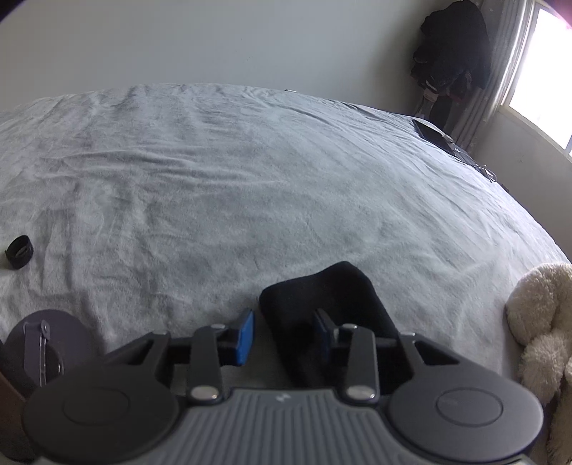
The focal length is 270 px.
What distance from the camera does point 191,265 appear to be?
183mm

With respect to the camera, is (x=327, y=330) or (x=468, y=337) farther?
(x=468, y=337)

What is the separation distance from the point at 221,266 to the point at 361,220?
168mm

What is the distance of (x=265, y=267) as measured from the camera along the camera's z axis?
7.88 inches

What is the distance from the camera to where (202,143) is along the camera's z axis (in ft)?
1.056

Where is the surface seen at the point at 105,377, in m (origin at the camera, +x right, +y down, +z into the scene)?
(-0.053, 0.038, 0.060)

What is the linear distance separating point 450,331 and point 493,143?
221.8cm

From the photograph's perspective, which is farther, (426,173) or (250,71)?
(250,71)

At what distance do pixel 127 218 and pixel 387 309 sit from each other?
22.7 centimetres

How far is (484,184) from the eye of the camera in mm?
729

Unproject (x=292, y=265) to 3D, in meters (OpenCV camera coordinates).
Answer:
(0.008, 0.011, 0.209)

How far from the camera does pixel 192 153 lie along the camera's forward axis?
0.296m

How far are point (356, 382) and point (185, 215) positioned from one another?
19.5 cm

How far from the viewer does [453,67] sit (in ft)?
4.048

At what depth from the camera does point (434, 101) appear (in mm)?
1605

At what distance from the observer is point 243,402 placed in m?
0.059

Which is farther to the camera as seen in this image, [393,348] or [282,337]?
[282,337]
